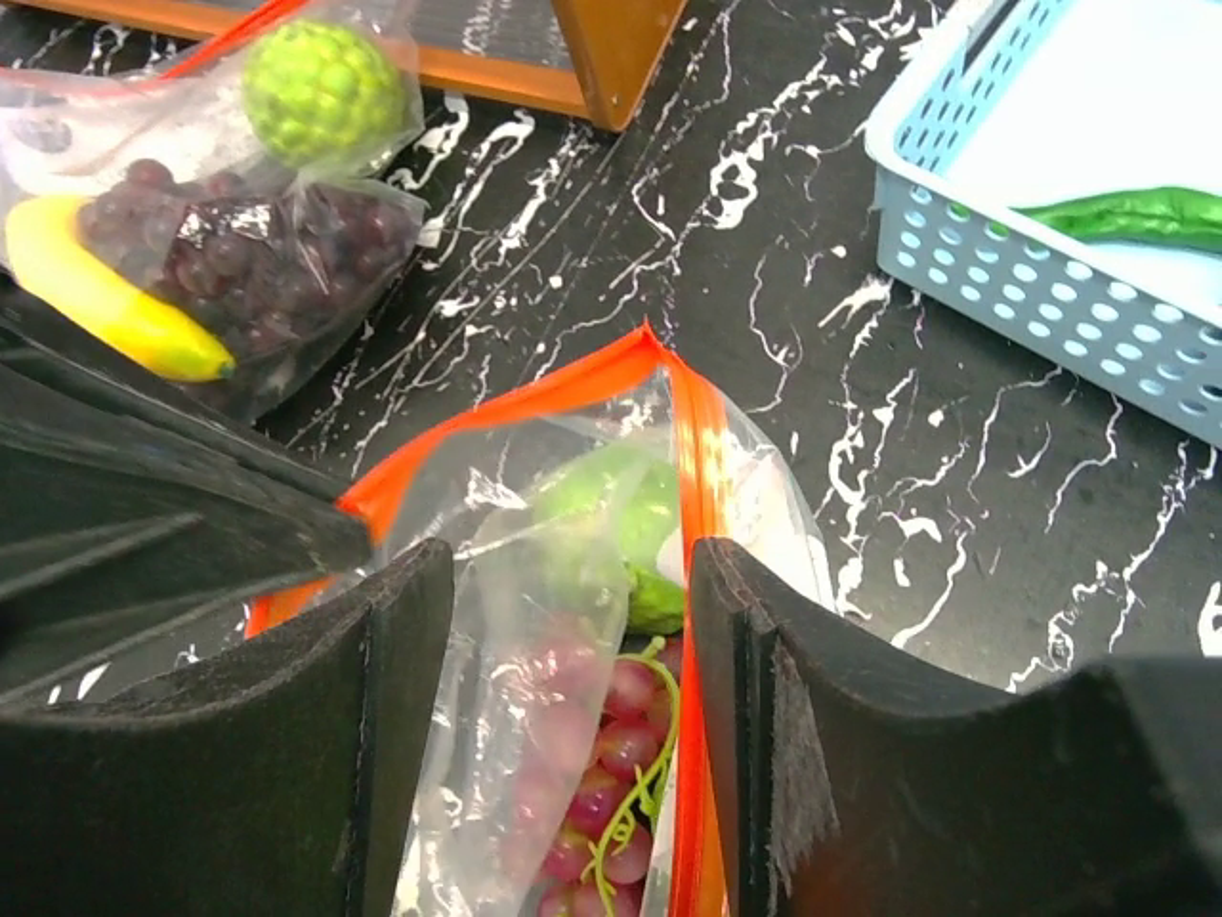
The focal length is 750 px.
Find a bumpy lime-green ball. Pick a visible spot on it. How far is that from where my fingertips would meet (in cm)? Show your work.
Where the fingertips would meet: pixel (571, 550), depth ≈ 14.9 cm
Bumpy lime-green ball: pixel (325, 96), depth ≈ 35.6 cm
Forward = object depth − fingertip depth = 35.6 − 14.9 = 20.7 cm
Right of the fingertips ≈ -12.9 cm
Down from the fingertips ≈ -19.3 cm
Straight-line distance = √(forward² + right² + down²) = √(20.7² + (-12.9)² + (-19.3)²) = 31.1 cm
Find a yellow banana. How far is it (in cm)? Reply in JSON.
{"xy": [52, 266], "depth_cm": 33.6}
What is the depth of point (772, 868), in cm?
8.9
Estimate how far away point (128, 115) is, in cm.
37.7
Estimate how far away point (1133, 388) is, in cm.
28.4
